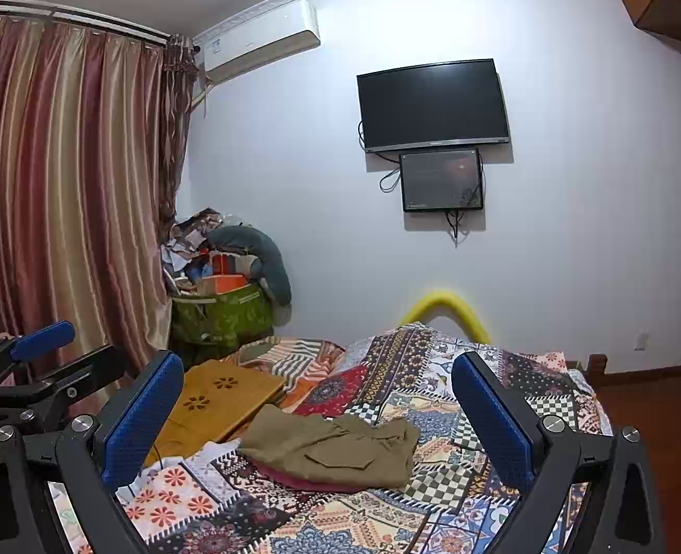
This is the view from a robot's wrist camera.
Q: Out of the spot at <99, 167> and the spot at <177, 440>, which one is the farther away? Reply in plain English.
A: That's the spot at <99, 167>.
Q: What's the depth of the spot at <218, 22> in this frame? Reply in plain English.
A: It's about 5.5 ft away.
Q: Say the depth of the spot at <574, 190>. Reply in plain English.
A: 4.1 ft from the camera.
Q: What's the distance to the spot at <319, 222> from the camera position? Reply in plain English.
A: Depth: 5.9 ft.
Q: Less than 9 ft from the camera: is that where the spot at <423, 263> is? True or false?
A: true
